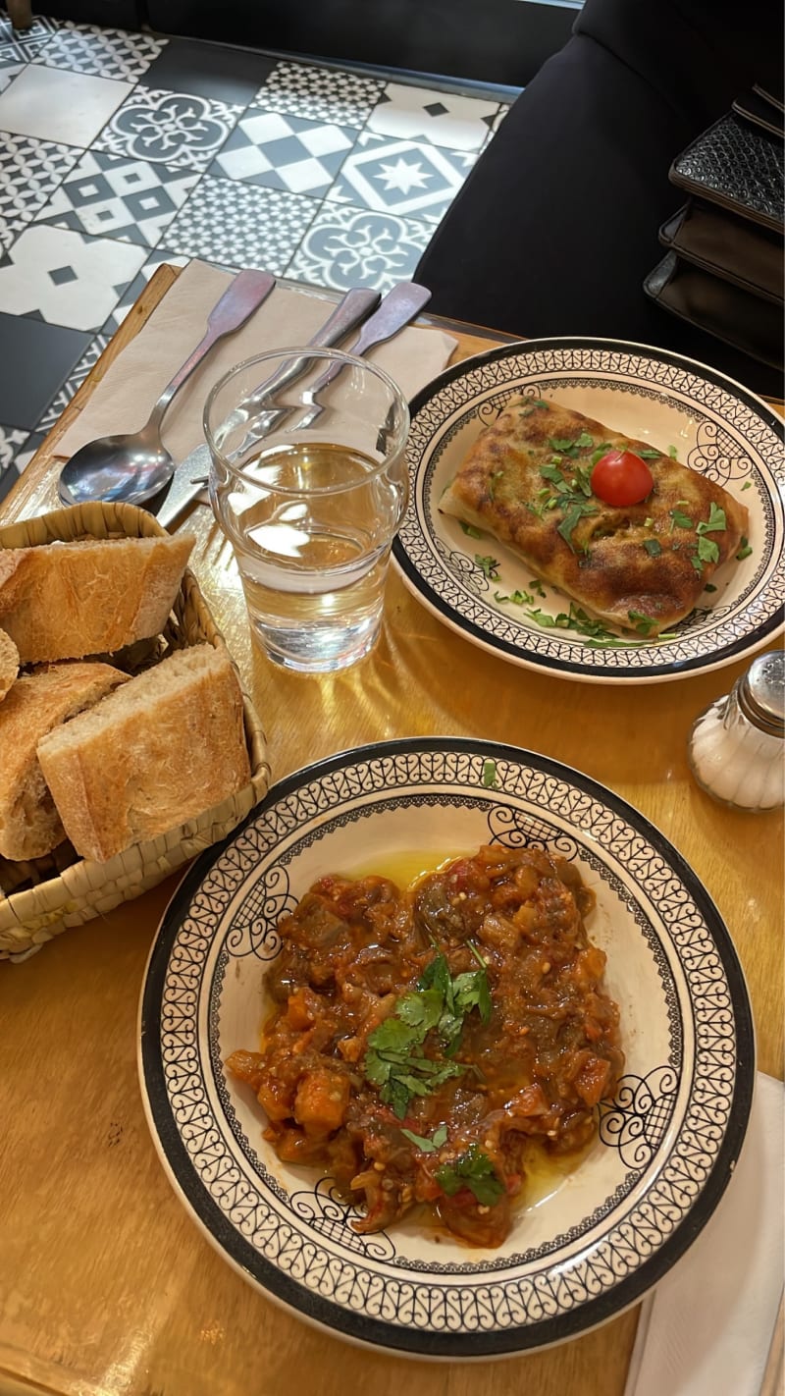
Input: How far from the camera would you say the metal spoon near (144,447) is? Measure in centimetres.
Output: 62.0 centimetres
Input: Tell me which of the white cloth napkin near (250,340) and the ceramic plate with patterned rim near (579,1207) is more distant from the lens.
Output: the white cloth napkin
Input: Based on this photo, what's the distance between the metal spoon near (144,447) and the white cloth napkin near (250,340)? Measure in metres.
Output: 0.089 metres
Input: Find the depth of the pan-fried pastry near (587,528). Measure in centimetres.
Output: 60.8 centimetres
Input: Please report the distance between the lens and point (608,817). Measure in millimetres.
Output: 509 millimetres
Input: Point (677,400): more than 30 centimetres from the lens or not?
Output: yes
